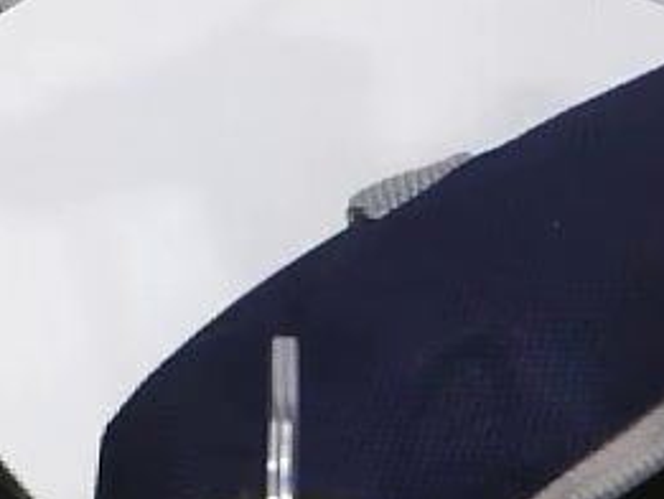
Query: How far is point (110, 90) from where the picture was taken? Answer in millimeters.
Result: 664 millimetres
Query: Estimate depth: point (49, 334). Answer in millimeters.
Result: 520 millimetres
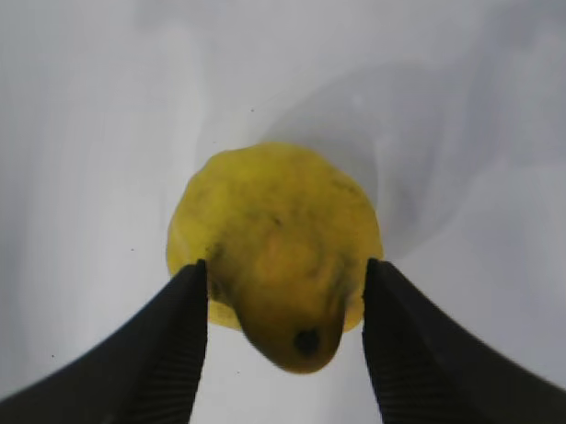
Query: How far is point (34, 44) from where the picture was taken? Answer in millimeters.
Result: 193 millimetres
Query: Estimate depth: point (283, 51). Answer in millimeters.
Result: 183 millimetres
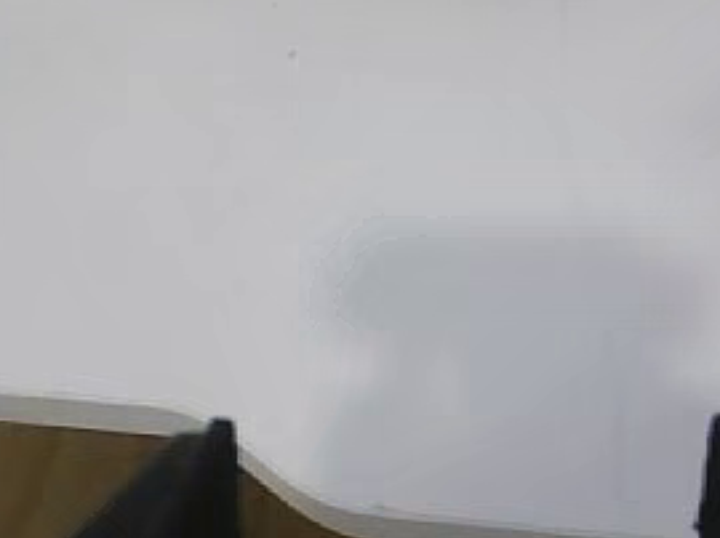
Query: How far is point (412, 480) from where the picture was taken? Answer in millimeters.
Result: 332 millimetres
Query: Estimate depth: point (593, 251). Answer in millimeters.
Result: 366 millimetres
